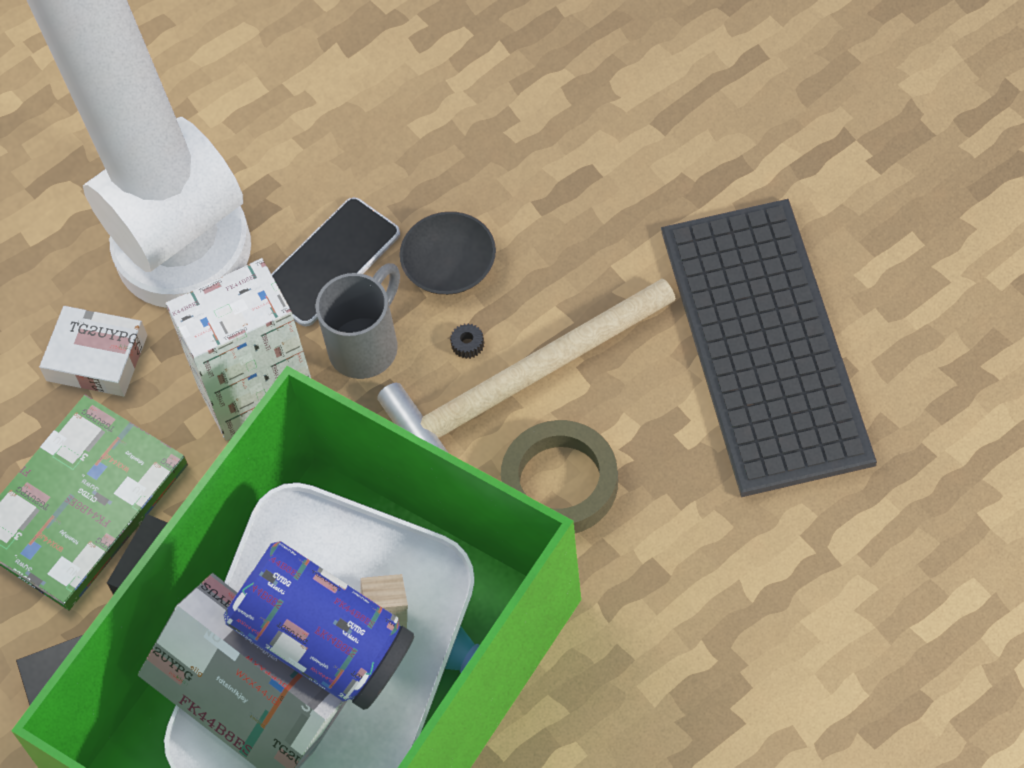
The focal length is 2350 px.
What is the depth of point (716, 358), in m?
2.244
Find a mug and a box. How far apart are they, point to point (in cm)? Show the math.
Mug: pixel (359, 322), depth: about 230.1 cm
Box: pixel (237, 684), depth: about 197.4 cm
Gap across the image: about 32.3 cm
Depth gap = 230.1 - 197.4 = 32.7 cm
Straight-line distance = sqrt(gap across the image^2 + depth gap^2) = sqrt(32.3^2 + 32.7^2) = 46.0 cm
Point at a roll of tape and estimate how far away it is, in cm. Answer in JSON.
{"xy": [576, 441], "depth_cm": 220.7}
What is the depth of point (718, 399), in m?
2.223
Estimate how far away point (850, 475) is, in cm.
219.1
